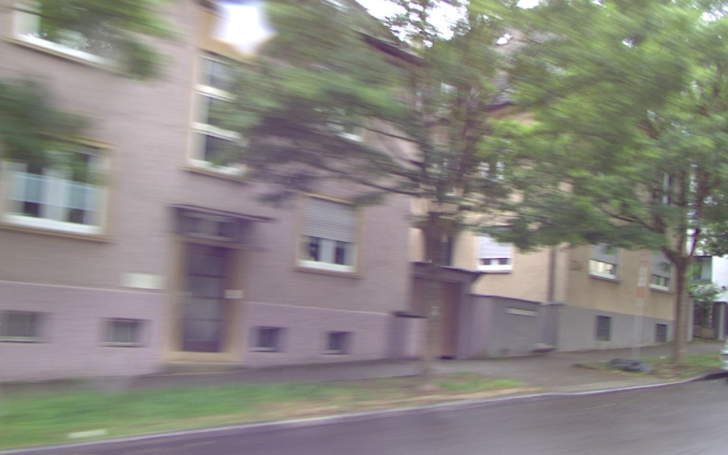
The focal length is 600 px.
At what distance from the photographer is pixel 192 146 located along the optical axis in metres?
12.0

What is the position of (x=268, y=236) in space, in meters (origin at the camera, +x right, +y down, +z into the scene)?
(-2.10, 0.19, 12.94)

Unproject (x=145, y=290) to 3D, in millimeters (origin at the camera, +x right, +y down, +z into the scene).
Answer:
(-4141, 1123, 10946)

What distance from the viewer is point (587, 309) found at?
2036 cm

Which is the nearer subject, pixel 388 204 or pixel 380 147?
pixel 380 147

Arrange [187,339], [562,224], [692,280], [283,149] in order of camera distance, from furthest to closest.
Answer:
[692,280]
[562,224]
[187,339]
[283,149]

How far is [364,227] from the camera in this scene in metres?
14.8

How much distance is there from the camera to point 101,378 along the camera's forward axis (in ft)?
32.9

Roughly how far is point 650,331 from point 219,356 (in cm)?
1814

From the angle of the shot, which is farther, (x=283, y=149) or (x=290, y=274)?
(x=290, y=274)

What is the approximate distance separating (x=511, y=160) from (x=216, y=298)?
23.7 ft

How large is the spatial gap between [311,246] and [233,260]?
4.49 meters

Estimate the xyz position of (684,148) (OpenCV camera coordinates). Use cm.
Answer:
(644, -149, 1342)

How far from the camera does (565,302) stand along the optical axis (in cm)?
1942

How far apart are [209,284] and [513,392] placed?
678 centimetres

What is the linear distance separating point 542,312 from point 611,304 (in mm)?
3553

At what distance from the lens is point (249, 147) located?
30.7 ft

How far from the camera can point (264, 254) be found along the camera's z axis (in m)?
12.8

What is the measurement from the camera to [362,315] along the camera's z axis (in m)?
14.5

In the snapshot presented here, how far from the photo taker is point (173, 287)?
1150cm

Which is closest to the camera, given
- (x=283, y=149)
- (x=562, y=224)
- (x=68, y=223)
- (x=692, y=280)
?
(x=283, y=149)

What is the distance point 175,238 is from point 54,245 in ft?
7.51

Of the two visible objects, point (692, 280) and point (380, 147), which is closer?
point (380, 147)
